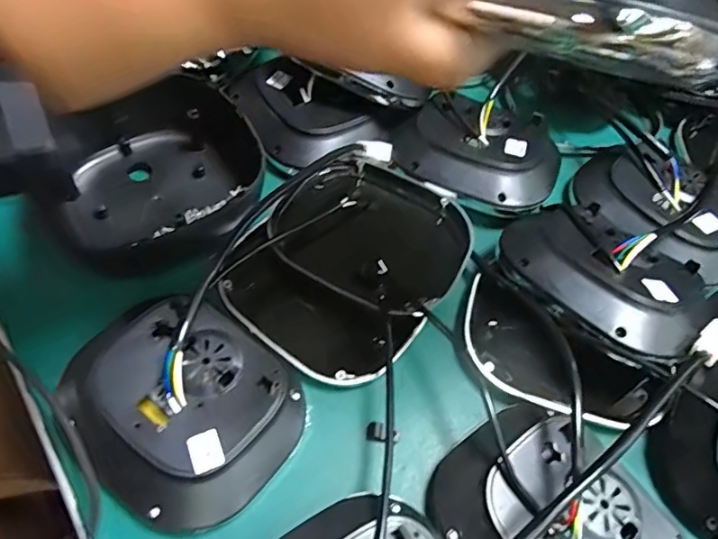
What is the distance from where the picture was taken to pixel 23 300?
38.5 cm

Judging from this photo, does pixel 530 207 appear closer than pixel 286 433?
No

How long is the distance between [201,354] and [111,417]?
0.192ft

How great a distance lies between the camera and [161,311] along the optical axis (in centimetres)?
32.8

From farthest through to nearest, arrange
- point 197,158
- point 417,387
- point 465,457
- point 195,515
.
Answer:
point 197,158 > point 417,387 > point 465,457 > point 195,515

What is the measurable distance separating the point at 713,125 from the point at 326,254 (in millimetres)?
419

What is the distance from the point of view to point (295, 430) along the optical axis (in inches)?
12.33

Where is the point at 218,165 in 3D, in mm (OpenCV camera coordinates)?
(-121, -89, 451)

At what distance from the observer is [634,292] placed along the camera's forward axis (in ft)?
1.119

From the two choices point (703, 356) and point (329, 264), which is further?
point (329, 264)

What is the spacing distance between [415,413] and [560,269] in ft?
0.440

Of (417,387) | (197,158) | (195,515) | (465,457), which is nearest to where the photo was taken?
(195,515)

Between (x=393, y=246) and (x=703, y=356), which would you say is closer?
(x=703, y=356)

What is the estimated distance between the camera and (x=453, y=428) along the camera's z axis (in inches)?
13.74

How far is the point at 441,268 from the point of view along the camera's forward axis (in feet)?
1.304

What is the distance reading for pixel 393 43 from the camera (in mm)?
191

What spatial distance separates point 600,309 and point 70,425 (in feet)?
1.071

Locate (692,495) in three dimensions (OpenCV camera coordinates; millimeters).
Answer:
(195, 132, 314)

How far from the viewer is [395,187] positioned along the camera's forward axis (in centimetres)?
42.2

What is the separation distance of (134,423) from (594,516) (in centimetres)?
25.7

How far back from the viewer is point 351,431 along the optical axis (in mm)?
335

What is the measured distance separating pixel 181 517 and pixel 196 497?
1.4 cm

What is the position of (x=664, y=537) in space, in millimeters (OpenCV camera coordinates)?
(166, 145, 290)
